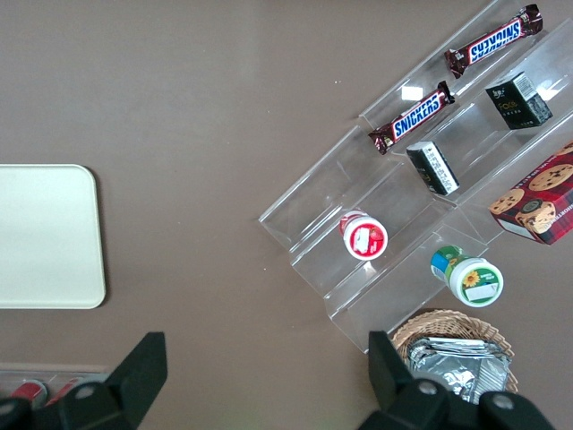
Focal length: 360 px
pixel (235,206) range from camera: 60.4 cm.
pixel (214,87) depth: 57.3 cm.
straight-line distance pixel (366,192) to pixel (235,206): 22.2 cm.
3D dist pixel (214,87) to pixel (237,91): 3.8 cm.
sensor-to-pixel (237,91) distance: 57.3 cm.
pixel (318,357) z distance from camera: 64.9 cm.
